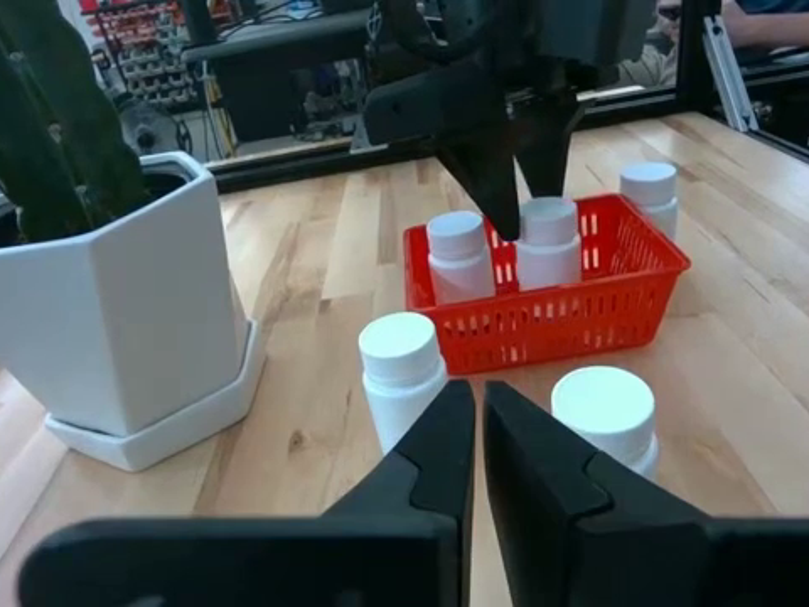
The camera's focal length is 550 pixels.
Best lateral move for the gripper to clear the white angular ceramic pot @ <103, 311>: right.
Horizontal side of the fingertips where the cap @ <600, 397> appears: right
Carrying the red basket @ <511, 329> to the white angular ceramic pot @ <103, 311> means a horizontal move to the left in the frame.
